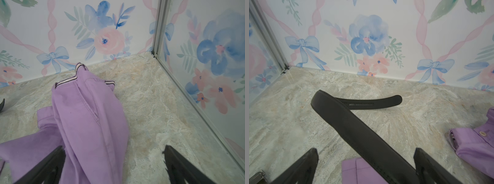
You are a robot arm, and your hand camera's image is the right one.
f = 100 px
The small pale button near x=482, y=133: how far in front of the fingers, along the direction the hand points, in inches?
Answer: 5.7 inches
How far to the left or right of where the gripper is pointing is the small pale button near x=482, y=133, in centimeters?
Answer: right 32.3 centimeters
